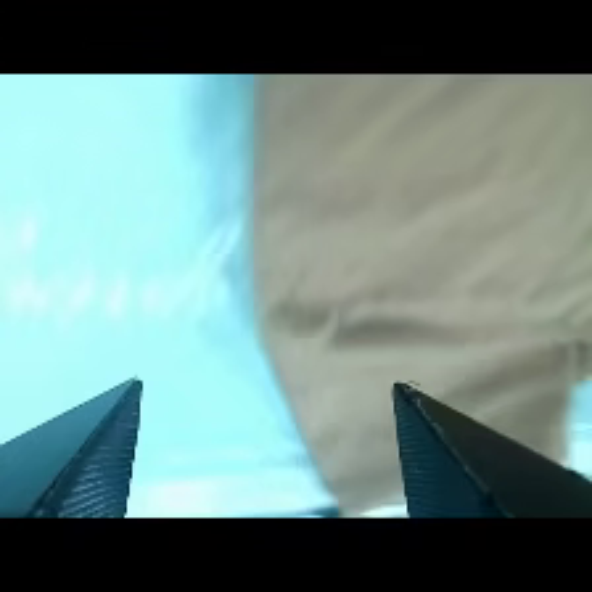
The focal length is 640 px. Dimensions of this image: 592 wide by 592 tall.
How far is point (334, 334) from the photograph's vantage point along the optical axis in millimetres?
286

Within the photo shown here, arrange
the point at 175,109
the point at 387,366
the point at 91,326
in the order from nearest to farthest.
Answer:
the point at 175,109
the point at 91,326
the point at 387,366

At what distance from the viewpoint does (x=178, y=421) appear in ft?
0.983

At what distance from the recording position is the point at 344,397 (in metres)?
0.329

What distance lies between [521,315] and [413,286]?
0.076 meters

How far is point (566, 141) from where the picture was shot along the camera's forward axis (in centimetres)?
23.9

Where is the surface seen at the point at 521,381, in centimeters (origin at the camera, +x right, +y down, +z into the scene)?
(14.4, 4.4, 37.1)

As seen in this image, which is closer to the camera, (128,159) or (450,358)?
(128,159)

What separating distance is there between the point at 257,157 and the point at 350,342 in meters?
0.117

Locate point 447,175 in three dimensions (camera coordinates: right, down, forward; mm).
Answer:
(63, -48, 234)

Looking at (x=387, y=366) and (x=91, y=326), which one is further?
(x=387, y=366)

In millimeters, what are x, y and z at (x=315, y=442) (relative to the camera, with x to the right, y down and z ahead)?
(22, 76, 354)

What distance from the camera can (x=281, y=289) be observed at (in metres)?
0.253

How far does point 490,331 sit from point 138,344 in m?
0.176

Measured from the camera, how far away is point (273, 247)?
0.768ft

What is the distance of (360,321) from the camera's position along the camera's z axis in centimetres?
28.5

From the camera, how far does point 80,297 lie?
0.745ft

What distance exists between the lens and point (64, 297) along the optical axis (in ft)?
0.740

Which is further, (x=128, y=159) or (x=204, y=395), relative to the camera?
(x=204, y=395)

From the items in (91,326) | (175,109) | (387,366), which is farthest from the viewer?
(387,366)

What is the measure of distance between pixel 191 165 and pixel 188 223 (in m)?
0.023

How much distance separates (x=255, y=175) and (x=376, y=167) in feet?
0.144

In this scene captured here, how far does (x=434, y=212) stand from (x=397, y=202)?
1.9 centimetres
